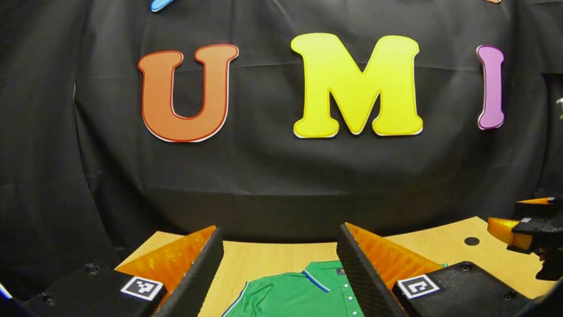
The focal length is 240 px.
Which is further into the scene, pixel (197,175) or pixel (417,275)?
pixel (197,175)
What distance is pixel (159,57) from the camera at, in inches?
21.7
Report the point-to-point distance between pixel (197,175) and pixel (159,57). [inches]
15.7
Would you say pixel (134,179) lies more than 10 inches from where the camera is?
yes
